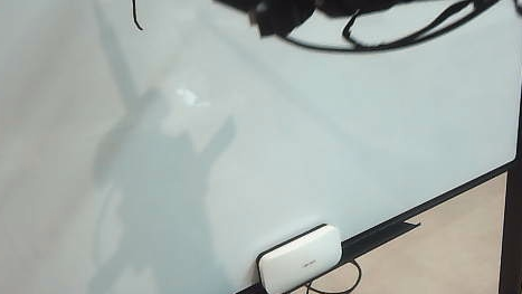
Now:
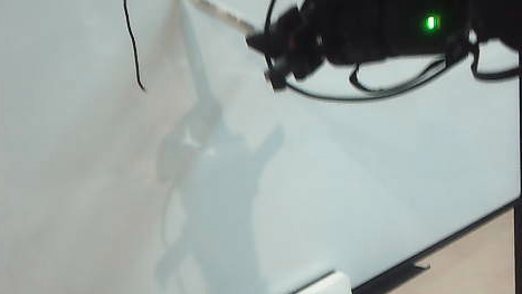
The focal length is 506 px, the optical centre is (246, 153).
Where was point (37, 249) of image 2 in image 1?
[28, 187]
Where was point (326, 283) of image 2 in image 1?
[317, 235]
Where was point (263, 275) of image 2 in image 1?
[254, 224]
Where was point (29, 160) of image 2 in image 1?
[20, 95]
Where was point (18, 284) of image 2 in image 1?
[8, 220]
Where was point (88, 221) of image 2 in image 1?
[81, 161]
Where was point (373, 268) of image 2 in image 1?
[364, 223]
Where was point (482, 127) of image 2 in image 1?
[483, 88]
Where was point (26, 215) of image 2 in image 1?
[17, 151]
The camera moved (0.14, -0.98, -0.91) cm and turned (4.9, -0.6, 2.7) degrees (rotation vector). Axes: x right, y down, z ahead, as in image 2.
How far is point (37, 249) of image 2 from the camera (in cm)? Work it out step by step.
Same point in image 1: (28, 187)
Lens distortion: small
Corrected for the turn = (28, 187) rotated by (-4.9, 0.6, -2.7) degrees = (35, 241)
Shift in y = 241 - 249 = -8 px, too small to triangulate
Estimated depth ~ 52.0 cm
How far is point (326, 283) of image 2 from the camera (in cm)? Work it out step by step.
Same point in image 1: (317, 235)
Lens distortion: small
Corrected for the turn = (317, 235) rotated by (-4.9, 0.6, -2.7) degrees = (329, 277)
Shift in y = 277 - 283 = -6 px, too small to triangulate
Estimated depth ~ 70.2 cm
